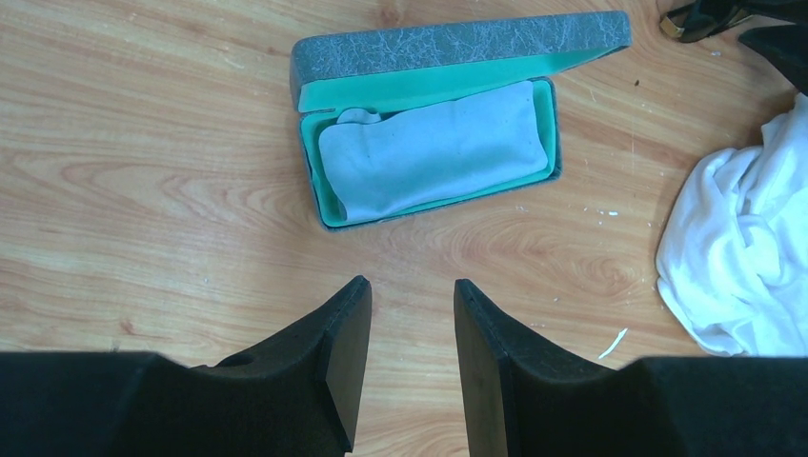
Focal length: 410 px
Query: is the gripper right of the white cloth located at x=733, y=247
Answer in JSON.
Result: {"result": false}
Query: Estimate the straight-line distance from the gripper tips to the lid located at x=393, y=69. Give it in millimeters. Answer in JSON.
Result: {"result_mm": 83}
